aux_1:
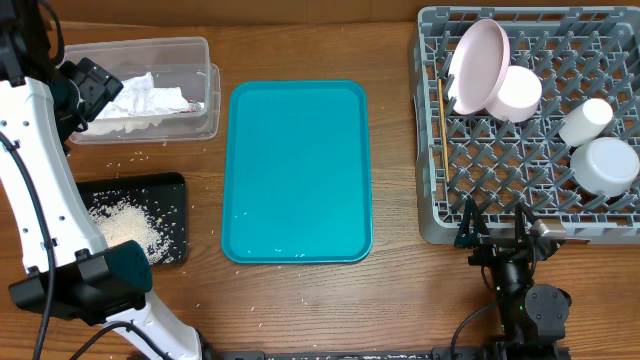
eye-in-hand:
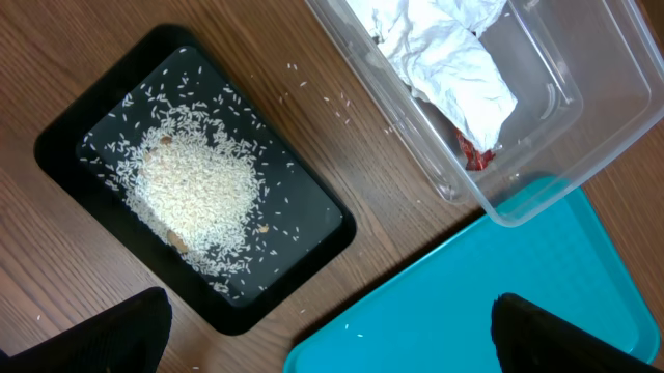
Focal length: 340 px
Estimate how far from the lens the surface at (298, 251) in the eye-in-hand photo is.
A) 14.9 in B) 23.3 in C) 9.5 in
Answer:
A
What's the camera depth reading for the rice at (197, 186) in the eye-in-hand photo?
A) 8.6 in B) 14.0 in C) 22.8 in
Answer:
B
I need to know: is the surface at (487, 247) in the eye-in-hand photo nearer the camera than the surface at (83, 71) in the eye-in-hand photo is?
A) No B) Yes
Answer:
A
